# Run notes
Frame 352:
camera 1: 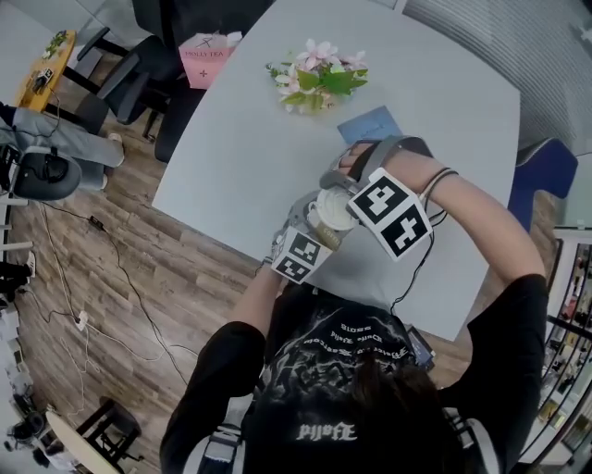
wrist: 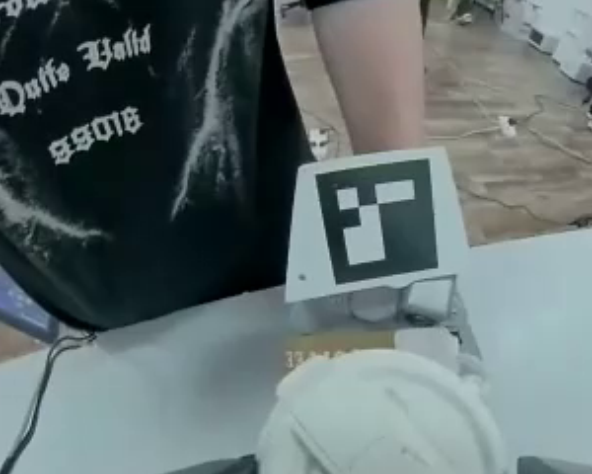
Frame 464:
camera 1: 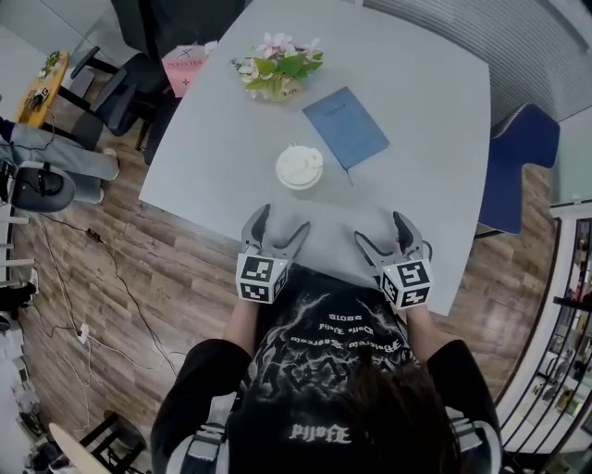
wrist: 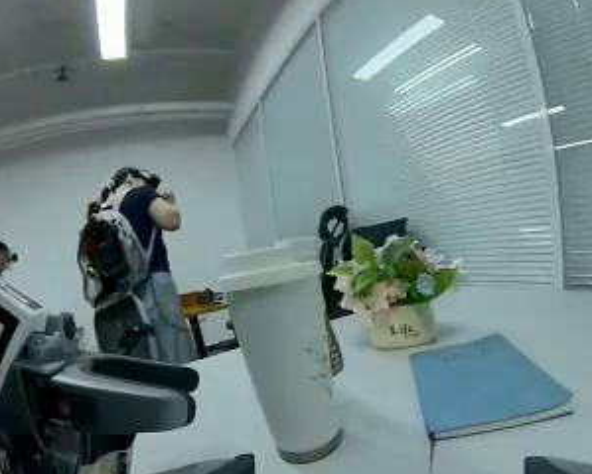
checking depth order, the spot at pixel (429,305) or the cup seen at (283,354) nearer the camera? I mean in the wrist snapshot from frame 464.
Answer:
the cup seen at (283,354)
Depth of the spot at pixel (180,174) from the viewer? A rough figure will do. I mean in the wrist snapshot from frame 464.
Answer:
3786 mm
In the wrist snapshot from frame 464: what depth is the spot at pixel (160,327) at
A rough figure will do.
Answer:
1427 mm
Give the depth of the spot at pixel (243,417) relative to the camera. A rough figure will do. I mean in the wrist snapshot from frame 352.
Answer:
260 mm
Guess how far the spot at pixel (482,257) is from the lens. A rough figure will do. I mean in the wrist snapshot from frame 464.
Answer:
904 mm
